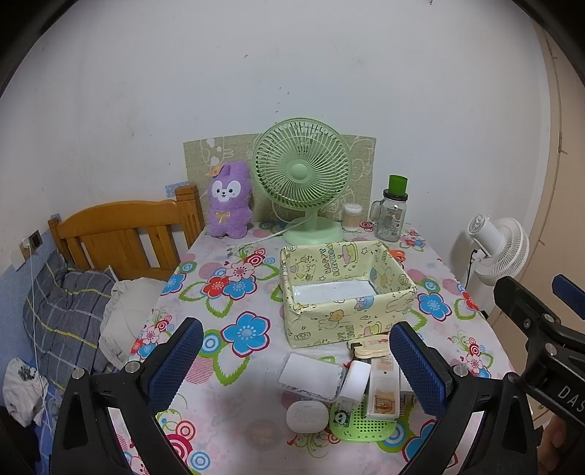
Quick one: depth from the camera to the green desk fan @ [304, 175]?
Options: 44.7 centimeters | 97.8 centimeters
44.7 centimeters
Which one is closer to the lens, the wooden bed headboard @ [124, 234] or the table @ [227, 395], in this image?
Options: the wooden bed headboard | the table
the table
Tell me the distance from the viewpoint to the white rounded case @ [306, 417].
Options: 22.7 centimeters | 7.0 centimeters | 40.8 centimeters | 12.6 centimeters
22.7 centimeters
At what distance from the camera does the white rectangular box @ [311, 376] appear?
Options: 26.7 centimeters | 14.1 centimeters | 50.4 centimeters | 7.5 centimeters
26.7 centimeters
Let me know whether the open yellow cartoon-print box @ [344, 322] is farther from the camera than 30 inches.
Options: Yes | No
No
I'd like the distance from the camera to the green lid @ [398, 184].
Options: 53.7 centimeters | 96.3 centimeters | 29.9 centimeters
53.7 centimeters
